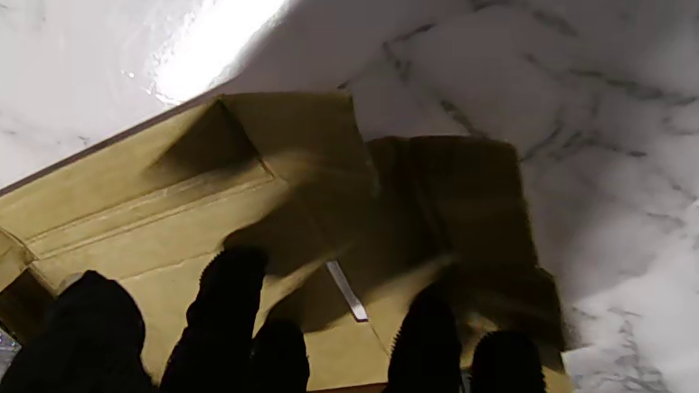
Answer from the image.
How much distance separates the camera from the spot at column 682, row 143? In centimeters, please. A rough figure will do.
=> 13 cm
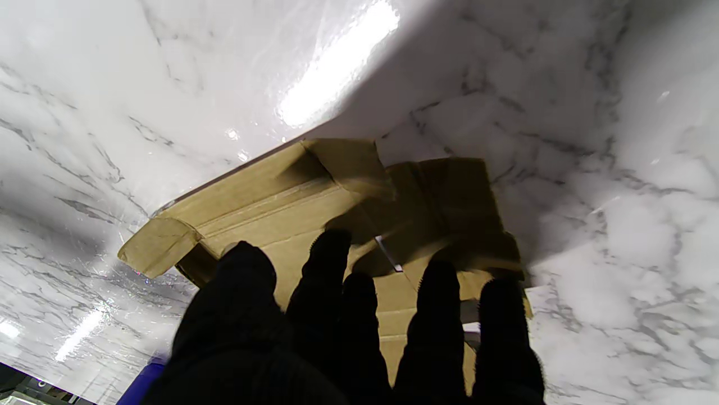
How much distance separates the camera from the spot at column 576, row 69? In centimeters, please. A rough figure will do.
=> 10 cm
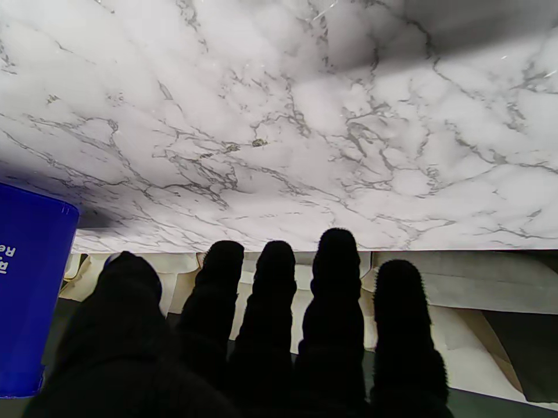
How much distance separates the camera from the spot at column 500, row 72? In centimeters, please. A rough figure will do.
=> 18 cm
